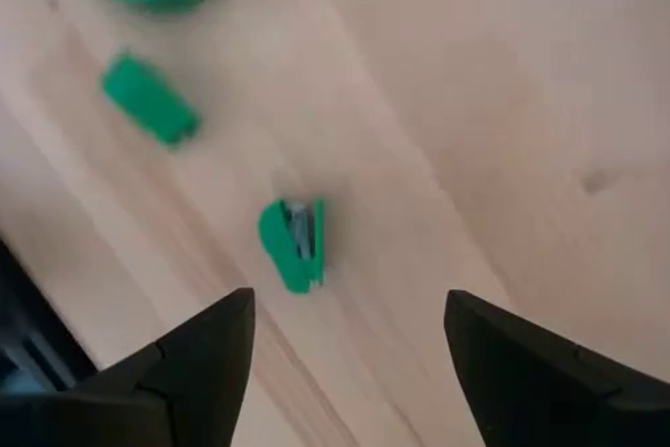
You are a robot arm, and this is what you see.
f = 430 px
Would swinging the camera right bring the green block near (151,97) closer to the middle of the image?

no

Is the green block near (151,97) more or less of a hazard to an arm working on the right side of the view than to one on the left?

less

